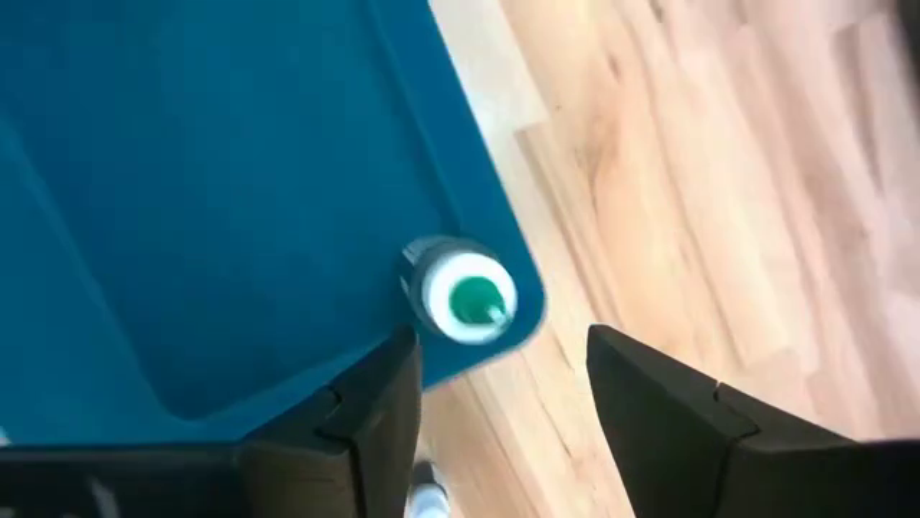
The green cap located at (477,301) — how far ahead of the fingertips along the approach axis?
roughly 33 millimeters
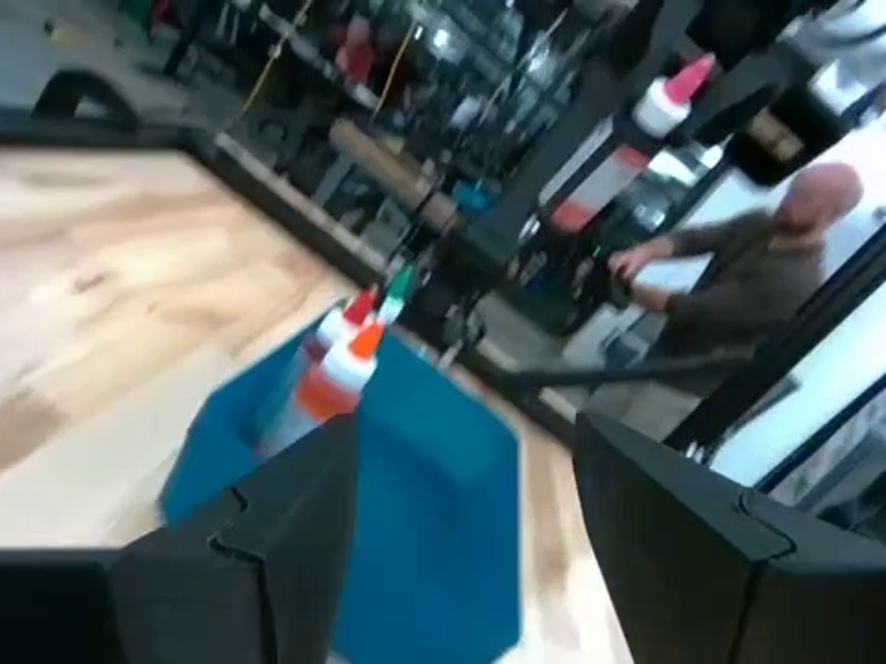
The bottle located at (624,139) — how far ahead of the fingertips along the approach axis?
roughly 250 millimeters
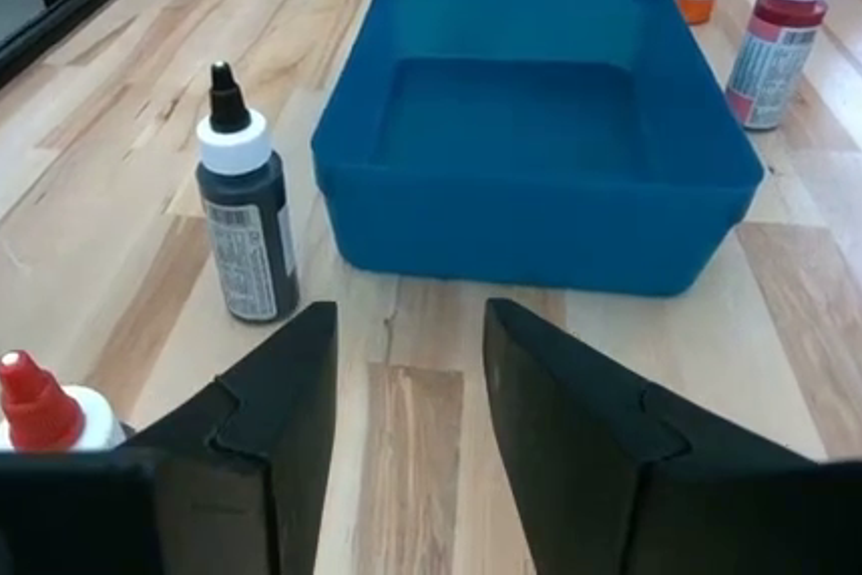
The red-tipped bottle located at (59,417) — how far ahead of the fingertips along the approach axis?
roughly 19 millimeters
